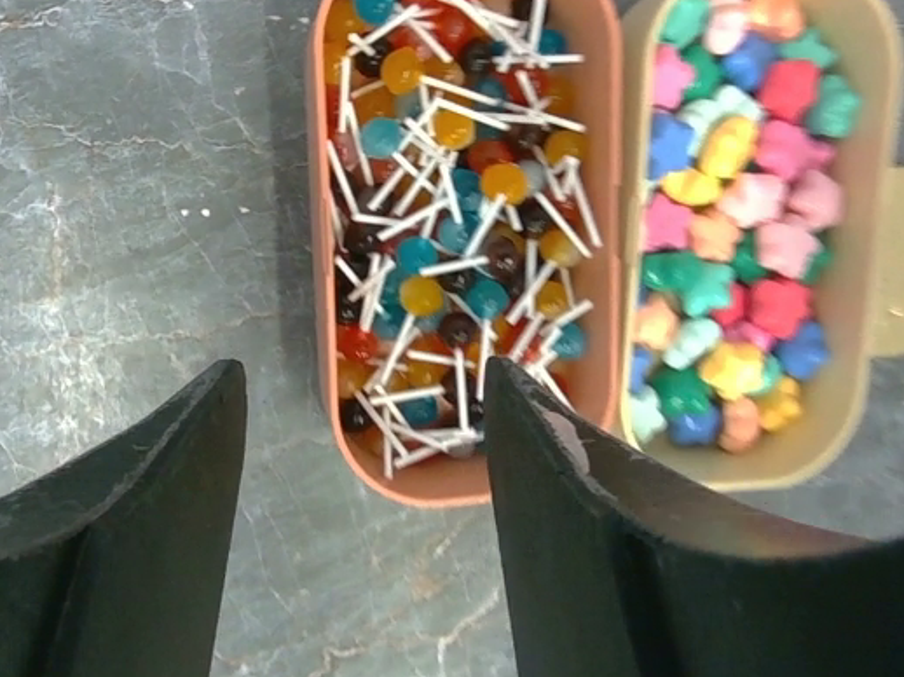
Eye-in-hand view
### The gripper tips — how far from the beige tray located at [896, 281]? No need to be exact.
Looks like 281 mm.

